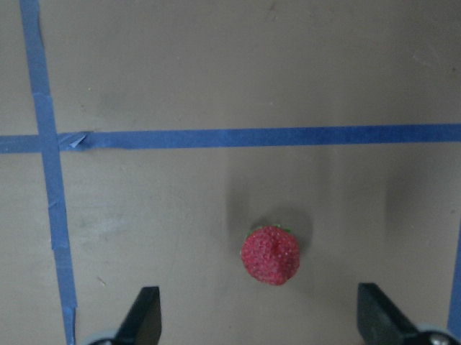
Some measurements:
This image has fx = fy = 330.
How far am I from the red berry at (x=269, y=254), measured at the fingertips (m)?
0.020 meters
